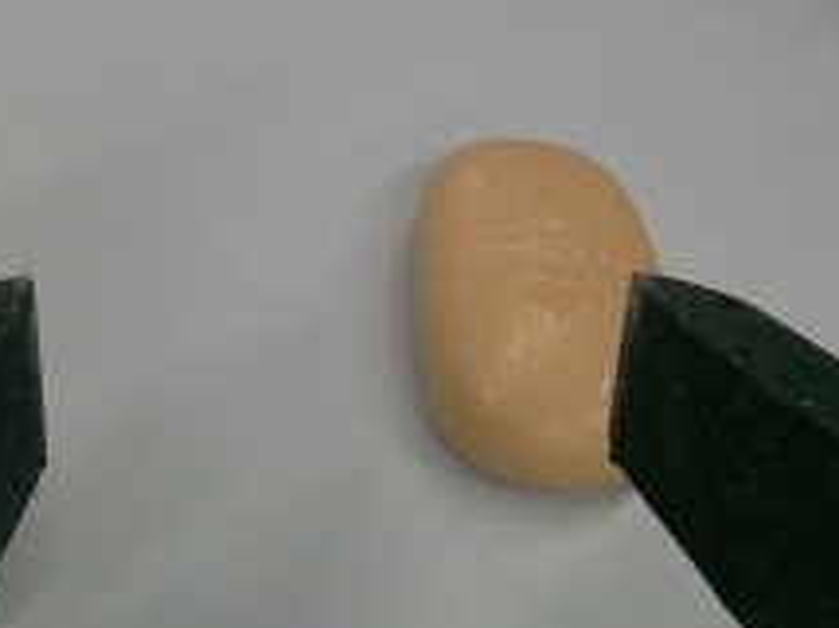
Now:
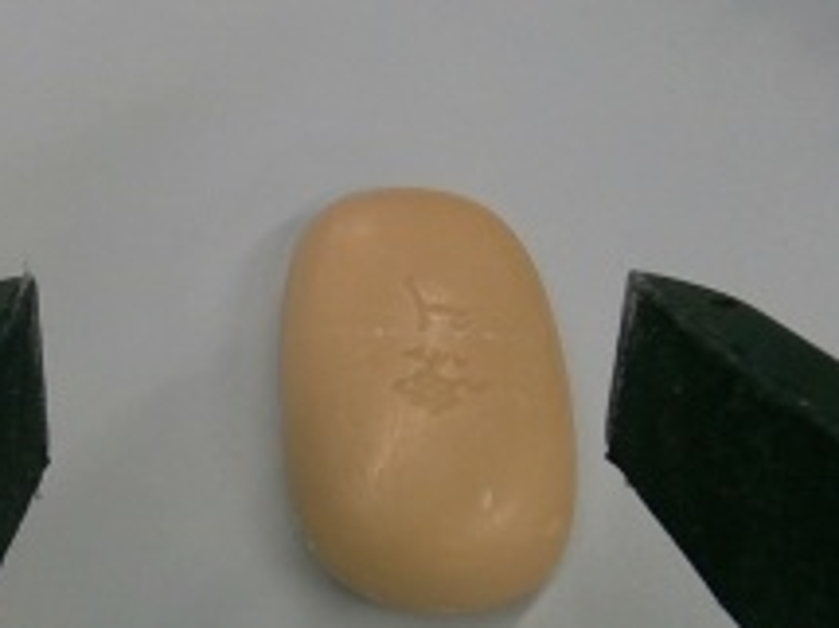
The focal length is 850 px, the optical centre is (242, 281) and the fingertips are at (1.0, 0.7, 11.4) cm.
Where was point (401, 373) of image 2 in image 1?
[529, 281]
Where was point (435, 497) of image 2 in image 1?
[561, 382]
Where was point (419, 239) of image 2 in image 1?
[537, 178]
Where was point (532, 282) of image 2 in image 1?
[636, 219]
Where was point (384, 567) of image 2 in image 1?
[507, 446]
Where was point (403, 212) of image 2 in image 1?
[521, 156]
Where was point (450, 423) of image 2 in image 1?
[573, 323]
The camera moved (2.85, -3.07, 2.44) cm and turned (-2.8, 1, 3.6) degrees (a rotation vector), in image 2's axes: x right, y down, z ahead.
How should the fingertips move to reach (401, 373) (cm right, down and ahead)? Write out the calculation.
Match in image 1: (529, 281)
Lens distortion: small
Without the rotation = (529, 281) rotated by (2.8, -1, -3.6) degrees = (511, 222)
Parallax in y = 222 - 373 = -151 px
Pixels from centre = 222 - 281 = -59 px
Depth = (focal length * move down - pixels from centre * move ahead) / parallax = (850 * (-3.07) - (-59) * 2.44) / (-151) = (-2609.5 - (-143.96)) / (-151) = -2465.54 / (-151) = 16.3 cm
Right of the camera = (x - centre x) * depth / focal length = (401 - 242) * 16.3 / 850 = 3.0 cm
Down from the camera = (y - centre y) * depth / focal length = (373 - 281) * 16.3 / 850 = 1.8 cm
Offset = (right, down, depth) - fingertips = (3.0, 1.8, 16.3) - (1.0, 0.7, 11.4) = (2.0, 1.1, 4.9) cm
Would the fingertips close on that exact spot? no
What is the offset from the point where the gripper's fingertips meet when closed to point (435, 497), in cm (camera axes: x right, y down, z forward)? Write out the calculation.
Match in image 1: (561, 382)
Lens distortion: small
Without the rotation = (561, 382) rotated by (2.8, -1, -3.6) degrees = (547, 320)
Parallax in y = 320 - 497 = -177 px
Pixels from centre = 320 - 281 = 39 px
Depth = (focal length * move down - pixels from centre * move ahead) / parallax = (850 * (-3.07) - 39 * 2.44) / (-177) = (-2609.5 - 95.16) / (-177) = -2704.66 / (-177) = 15.3 cm
Right of the camera = (x - centre x) * depth / focal length = (435 - 242) * 15.3 / 850 = 3.5 cm
Down from the camera = (y - centre y) * depth / focal length = (497 - 281) * 15.3 / 850 = 3.9 cm
Offset = (right, down, depth) - fingertips = (3.5, 3.9, 15.3) - (1.0, 0.7, 11.4) = (2.5, 3.2, 3.9) cm
Would the fingertips close on that exact spot? no
